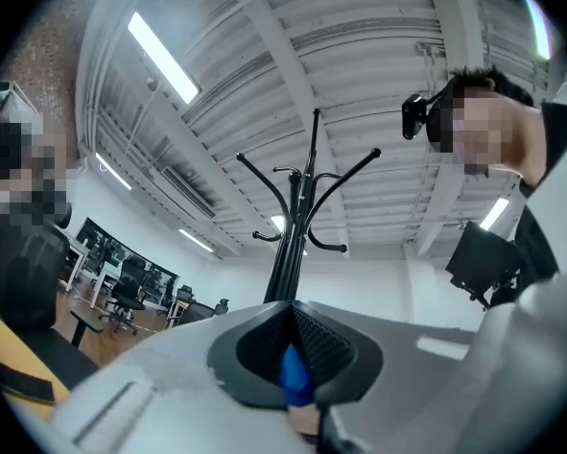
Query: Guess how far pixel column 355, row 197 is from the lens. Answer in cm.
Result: about 215.0 cm
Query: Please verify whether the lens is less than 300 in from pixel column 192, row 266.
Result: yes
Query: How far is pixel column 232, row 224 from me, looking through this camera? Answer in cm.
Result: about 376.8 cm
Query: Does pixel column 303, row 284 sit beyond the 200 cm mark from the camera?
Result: yes
